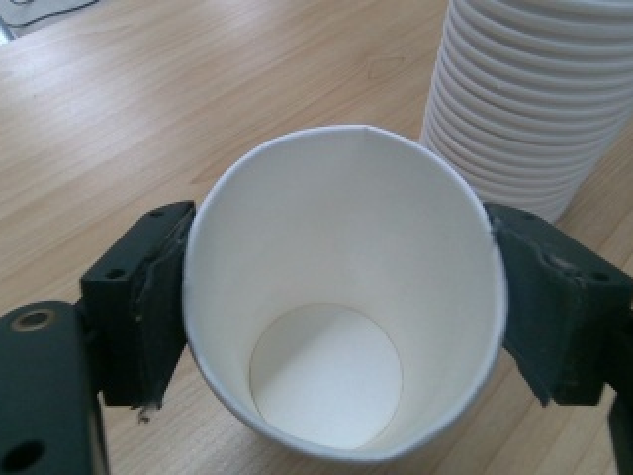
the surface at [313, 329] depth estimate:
15.1 centimeters.
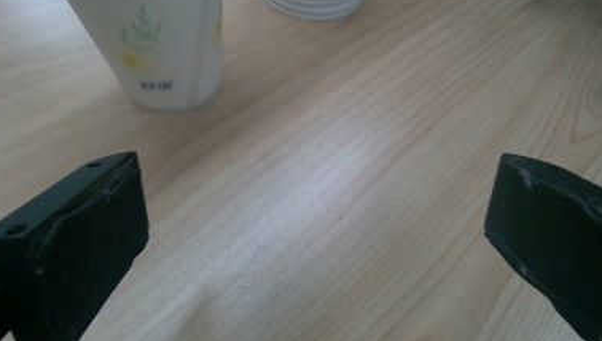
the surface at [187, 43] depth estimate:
14.2 centimeters.
